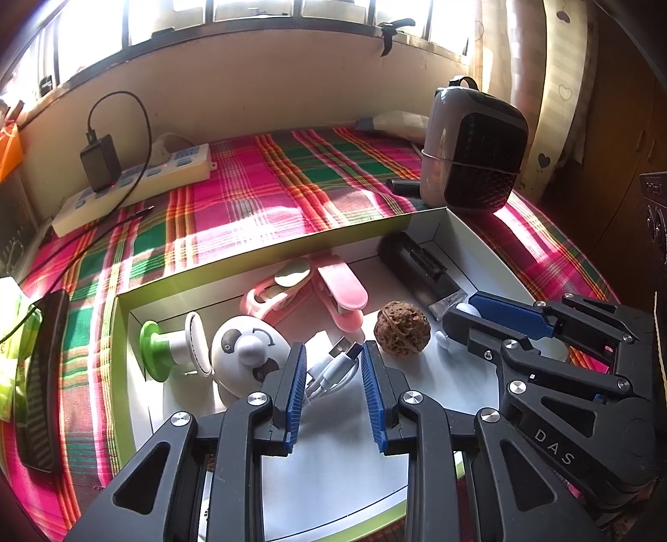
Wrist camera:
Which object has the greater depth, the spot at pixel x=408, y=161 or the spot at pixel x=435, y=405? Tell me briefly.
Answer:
My answer is the spot at pixel x=408, y=161.
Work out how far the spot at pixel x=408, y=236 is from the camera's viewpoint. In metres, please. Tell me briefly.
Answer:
Depth: 0.179 metres.
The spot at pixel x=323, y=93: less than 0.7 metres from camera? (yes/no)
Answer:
yes
